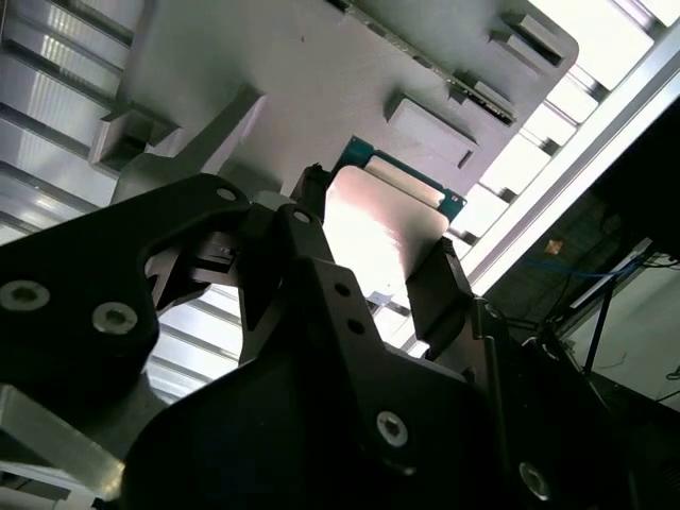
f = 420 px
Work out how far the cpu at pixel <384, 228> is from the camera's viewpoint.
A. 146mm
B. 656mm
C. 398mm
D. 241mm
A.
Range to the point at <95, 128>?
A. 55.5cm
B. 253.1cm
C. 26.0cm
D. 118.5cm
C.
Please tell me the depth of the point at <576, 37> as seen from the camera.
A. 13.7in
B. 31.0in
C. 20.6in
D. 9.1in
D.
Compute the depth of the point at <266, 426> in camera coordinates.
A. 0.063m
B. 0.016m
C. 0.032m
A.
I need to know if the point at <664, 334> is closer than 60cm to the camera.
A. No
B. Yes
A.
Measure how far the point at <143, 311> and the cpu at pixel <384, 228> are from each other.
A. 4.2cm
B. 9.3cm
B.
